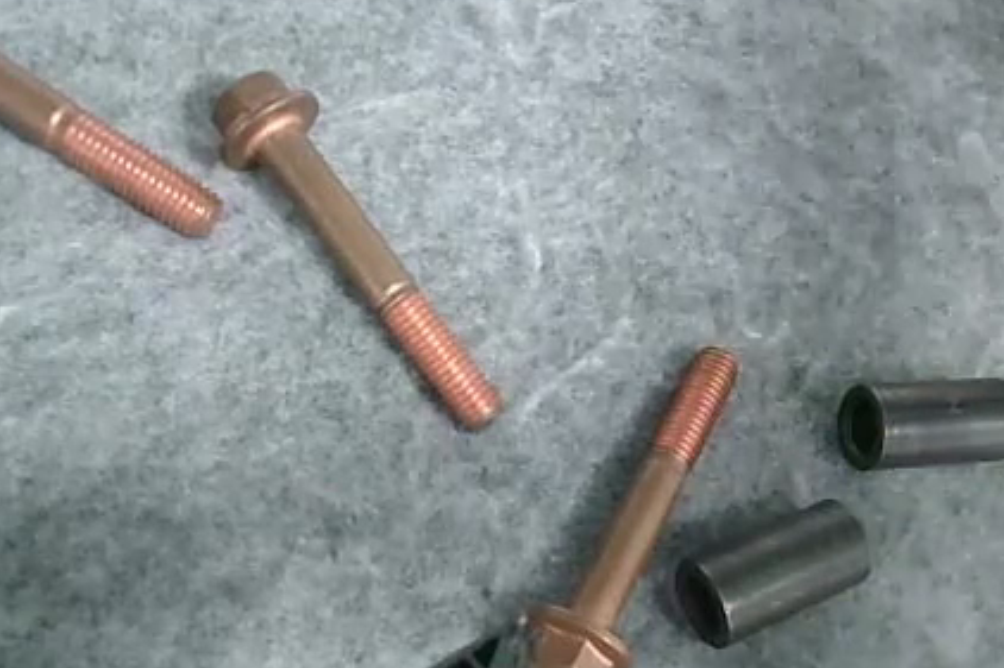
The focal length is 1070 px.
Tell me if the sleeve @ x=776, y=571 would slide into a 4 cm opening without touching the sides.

yep

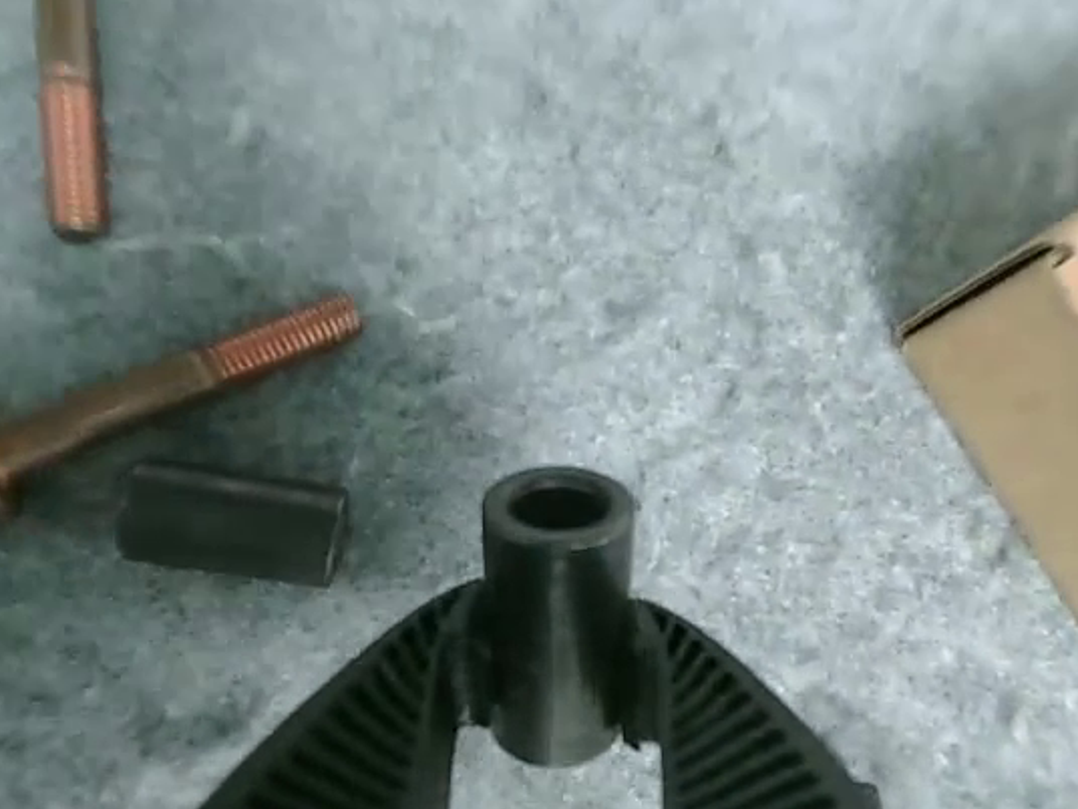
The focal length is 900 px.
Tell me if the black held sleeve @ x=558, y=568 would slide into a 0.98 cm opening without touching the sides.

nope

